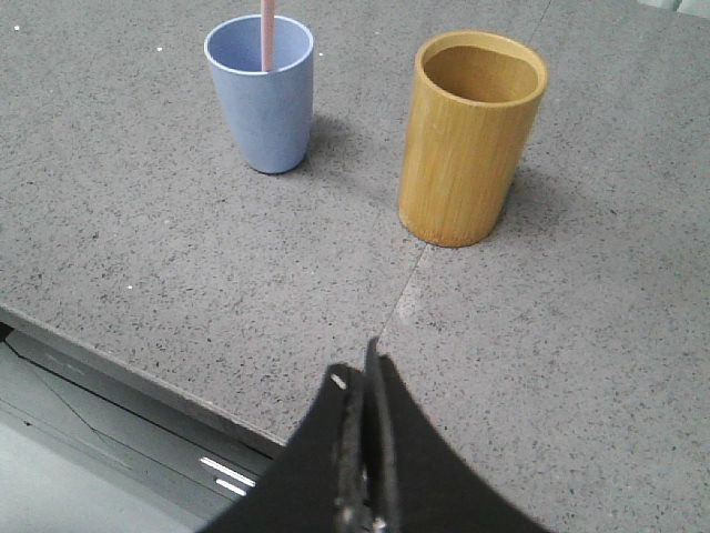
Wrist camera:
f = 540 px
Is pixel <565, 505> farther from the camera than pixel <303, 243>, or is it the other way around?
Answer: pixel <303, 243>
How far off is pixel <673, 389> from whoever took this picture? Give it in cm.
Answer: 34.8 cm
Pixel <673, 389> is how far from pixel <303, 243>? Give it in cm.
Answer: 26.7 cm
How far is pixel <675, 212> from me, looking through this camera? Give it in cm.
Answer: 44.3 cm
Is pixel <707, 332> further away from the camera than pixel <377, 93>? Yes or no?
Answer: no
